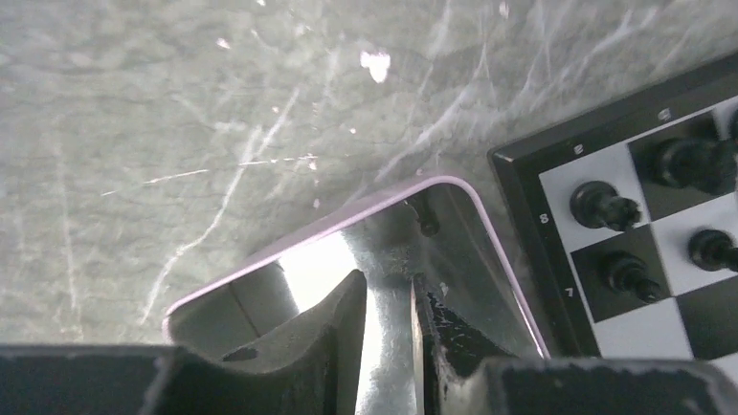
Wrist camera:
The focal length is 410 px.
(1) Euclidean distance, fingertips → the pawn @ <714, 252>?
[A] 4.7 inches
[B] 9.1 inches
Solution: [A] 4.7 inches
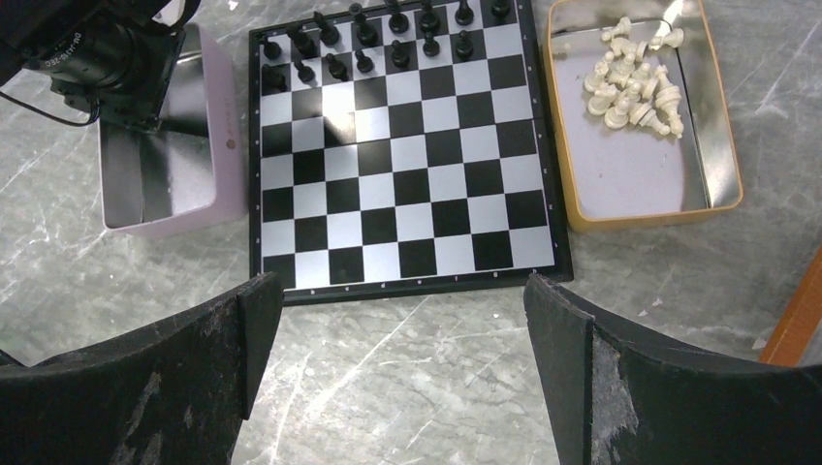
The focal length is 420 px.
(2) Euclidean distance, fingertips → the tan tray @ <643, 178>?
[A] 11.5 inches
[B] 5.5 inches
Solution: [A] 11.5 inches
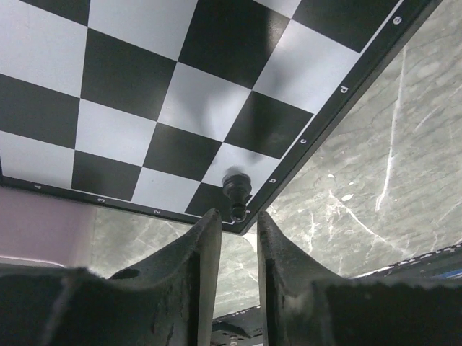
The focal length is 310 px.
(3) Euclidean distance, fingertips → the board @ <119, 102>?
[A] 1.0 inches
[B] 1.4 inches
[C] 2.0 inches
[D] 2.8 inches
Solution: [D] 2.8 inches
